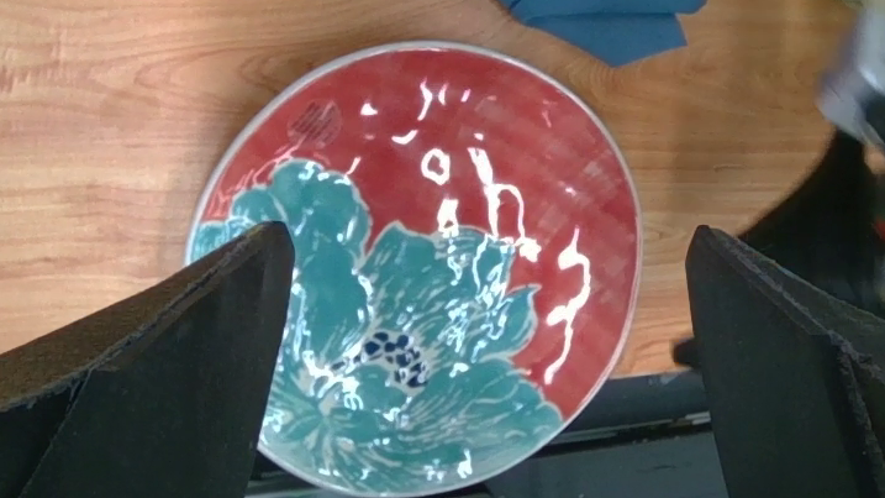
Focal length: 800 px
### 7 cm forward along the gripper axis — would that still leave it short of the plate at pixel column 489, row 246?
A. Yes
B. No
A.

